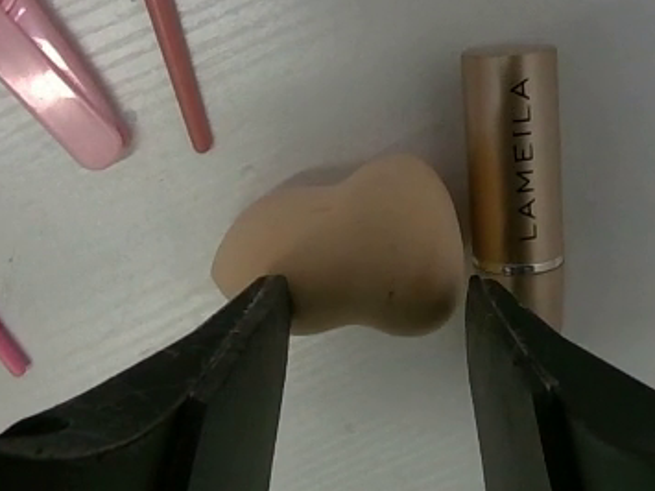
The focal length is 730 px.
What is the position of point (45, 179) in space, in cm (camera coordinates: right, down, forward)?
(-6.6, -1.6, 17.5)

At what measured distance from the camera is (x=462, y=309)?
0.600 ft

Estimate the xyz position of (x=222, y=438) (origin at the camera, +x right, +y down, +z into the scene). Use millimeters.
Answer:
(-13, 25, 96)

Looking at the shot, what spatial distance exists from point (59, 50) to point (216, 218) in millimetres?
51

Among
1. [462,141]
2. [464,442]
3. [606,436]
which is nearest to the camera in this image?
[606,436]

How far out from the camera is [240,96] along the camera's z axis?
0.167m

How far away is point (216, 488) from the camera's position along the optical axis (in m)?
0.094

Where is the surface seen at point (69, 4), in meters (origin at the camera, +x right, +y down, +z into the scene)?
(-0.057, -0.053, 0.161)

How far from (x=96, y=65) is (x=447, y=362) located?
112 mm

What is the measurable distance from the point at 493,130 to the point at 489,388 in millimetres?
57

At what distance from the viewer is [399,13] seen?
0.524ft

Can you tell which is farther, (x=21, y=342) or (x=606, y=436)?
(x=21, y=342)

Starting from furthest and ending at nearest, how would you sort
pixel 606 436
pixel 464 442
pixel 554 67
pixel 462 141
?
pixel 464 442, pixel 462 141, pixel 554 67, pixel 606 436

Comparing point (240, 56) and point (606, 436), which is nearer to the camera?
point (606, 436)

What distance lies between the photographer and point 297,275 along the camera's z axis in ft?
0.495

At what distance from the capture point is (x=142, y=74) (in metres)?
0.166

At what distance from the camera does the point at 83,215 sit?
0.177 meters

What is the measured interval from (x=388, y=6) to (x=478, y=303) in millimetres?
70

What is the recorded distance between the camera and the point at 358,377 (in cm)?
19.1

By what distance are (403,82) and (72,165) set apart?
8.0 cm

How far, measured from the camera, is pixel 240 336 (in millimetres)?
111

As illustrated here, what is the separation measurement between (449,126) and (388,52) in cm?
2.2

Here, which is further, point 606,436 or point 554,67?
point 554,67
